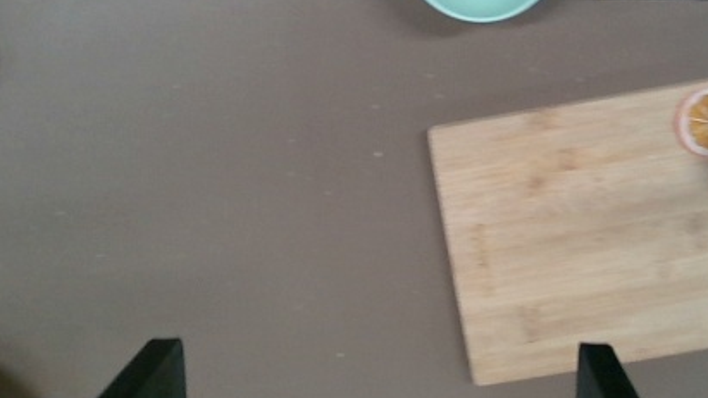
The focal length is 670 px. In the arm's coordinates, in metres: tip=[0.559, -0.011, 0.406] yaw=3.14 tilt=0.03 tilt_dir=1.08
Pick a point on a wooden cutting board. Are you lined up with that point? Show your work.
Wooden cutting board: pixel (586, 224)
Going straight down, the gripper lands at: (420, 120)
Offset right in the picture ≈ 0.139 m
Offset up in the picture ≈ -0.091 m
Picture right, in the arm's axes = (cos(yaw), sin(yaw)) = (cos(3.14), sin(3.14)) = (-1.000, 0.002)
Picture up, in the arm's axes = (-sin(yaw), cos(yaw)) = (-0.002, -1.000)
Move = offset right * picture right + offset up * picture up = 0.139 * (-1.000, 0.002) + (-0.091) * (-0.002, -1.000) = (-0.139, 0.091) m
New position = tip + move = (0.559, -0.011) + (-0.139, 0.091) = (0.420, 0.080) m
Distance to move = sqrt((-0.139)^2 + 0.091^2) = 0.166 m
Lined up (within 0.02 m)? 0.166 >= 0.02, so no
